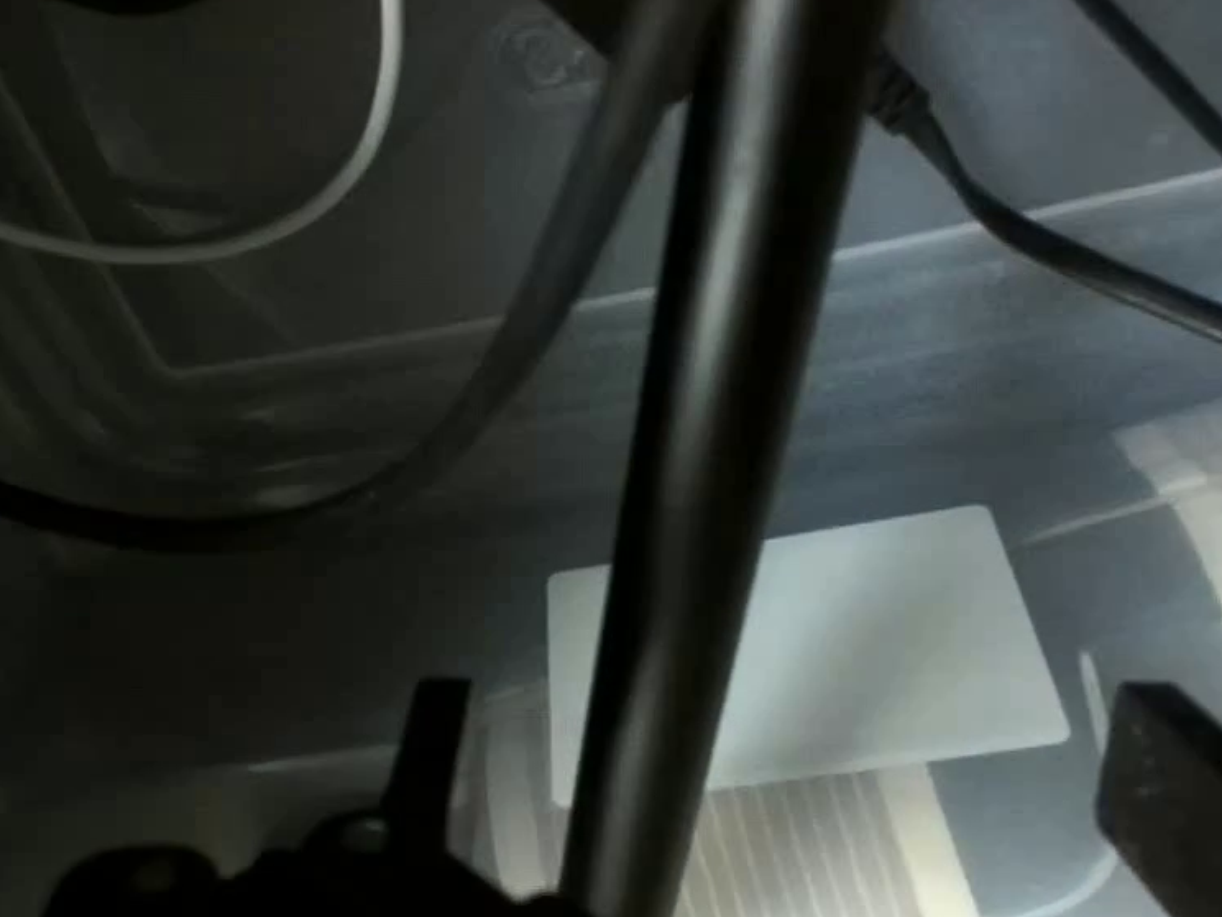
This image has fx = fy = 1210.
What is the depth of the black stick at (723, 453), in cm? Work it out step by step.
Physical span ≈ 1.7 cm
Opposite edges: (634, 433), (779, 467)
Span in pixels = √((779 - 634)² + (467 - 433)²) = 149 px
Depth = focal length × physical span / span in pixels = 1210 × 1.7 / 149 = 13.8 cm
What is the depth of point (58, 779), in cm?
25.6
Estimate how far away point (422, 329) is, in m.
0.256
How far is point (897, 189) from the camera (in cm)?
23.1
